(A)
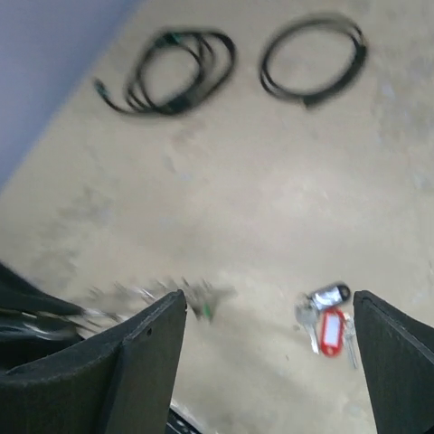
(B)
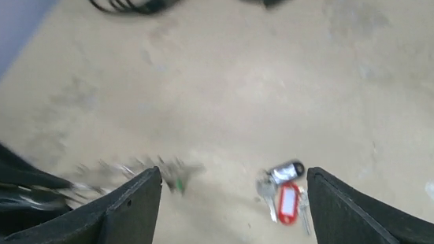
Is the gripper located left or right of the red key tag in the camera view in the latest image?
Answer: left
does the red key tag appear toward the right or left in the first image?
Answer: right
